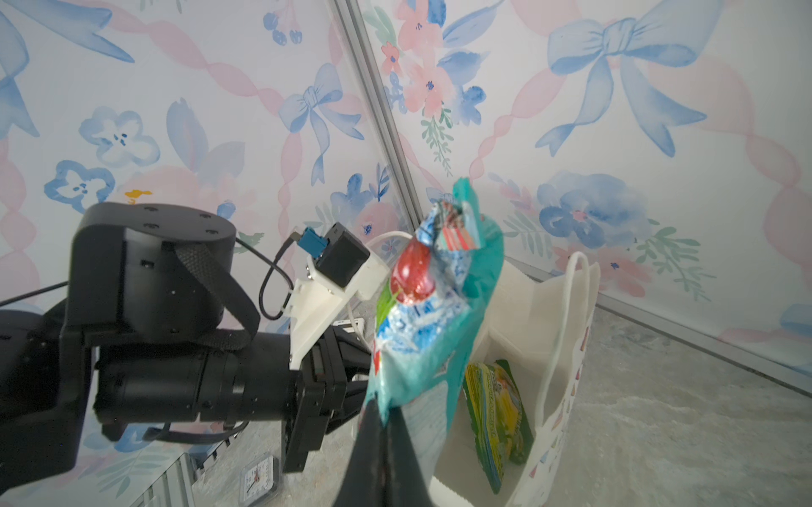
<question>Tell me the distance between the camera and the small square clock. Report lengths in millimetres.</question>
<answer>478 millimetres</answer>
